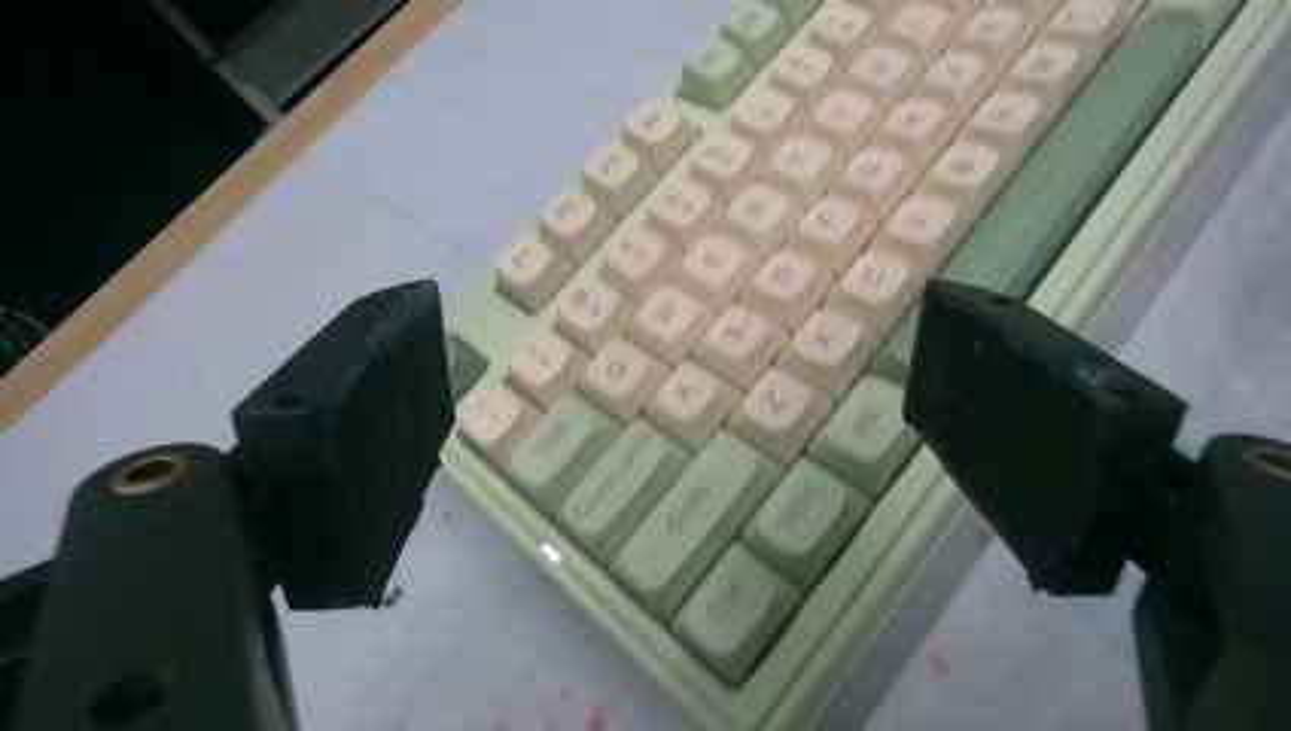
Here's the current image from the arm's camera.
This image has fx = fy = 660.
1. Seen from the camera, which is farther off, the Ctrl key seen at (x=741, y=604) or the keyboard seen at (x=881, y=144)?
the keyboard
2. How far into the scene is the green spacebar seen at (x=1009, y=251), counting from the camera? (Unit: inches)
around 5.8 in
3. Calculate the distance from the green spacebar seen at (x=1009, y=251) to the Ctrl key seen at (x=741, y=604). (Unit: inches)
around 3.9 in
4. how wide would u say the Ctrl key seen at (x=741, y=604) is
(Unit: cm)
around 1.7 cm
